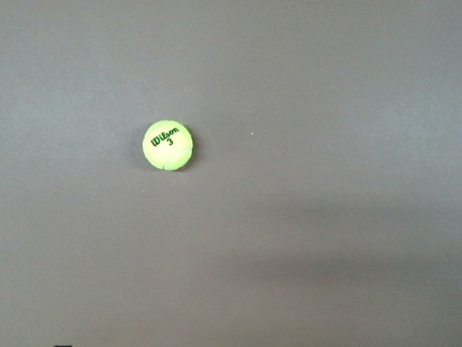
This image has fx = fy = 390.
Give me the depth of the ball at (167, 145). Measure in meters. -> Approximately 0.520 m.
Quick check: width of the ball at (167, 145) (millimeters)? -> That'd be about 67 mm.
